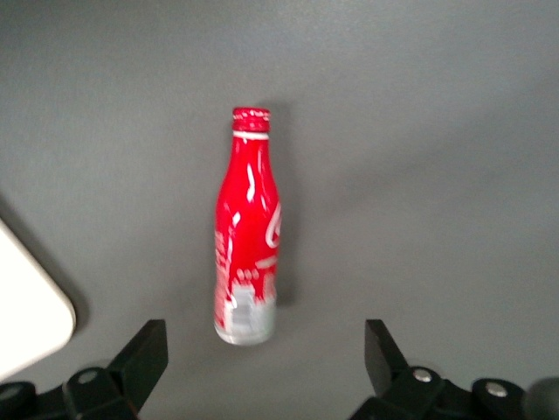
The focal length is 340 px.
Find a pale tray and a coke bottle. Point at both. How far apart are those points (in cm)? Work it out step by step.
Pale tray: pixel (25, 311), depth ≈ 29.3 cm
Coke bottle: pixel (248, 228), depth ≈ 23.2 cm
Difference across the image ≈ 21.6 cm
Depth difference = 29.3 − 23.2 = 6.1 cm
Distance = √(difference across the image² + depth difference²) = √(21.6² + 6.1²) = 22.4 cm
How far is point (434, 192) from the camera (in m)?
0.294
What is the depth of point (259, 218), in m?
0.232
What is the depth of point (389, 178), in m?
0.289
